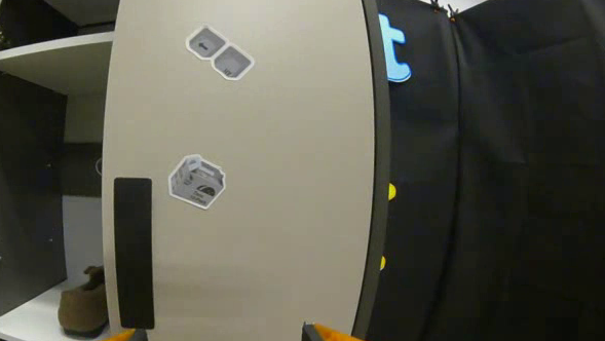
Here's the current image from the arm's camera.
> Could you work out the distance between the point at (243, 49) and the handle at (134, 253) (centimetres)?
22.9 centimetres
> Could you work out the distance between the point at (343, 71) and the point at (452, 137) (centimetres)?
87.3 centimetres
> Could you work out the distance between the point at (240, 244) and the point at (42, 69) (centimetres)?
42.4 centimetres
> Could you work out the distance between the point at (423, 315) and the point at (69, 226) (centimetres)?
112.0 centimetres
> More than 10 centimetres between the camera and the handle at (134, 253)? Answer yes or no.
yes
> So how far away from us is the point at (69, 226) in this picture (centimetres)?
53.3 centimetres
> Does the camera see the point at (243, 49) from a shorter distance than the point at (452, 137)? Answer yes or no.
yes
> what depth is the point at (423, 315) at
Answer in centimetres.
99.5 centimetres
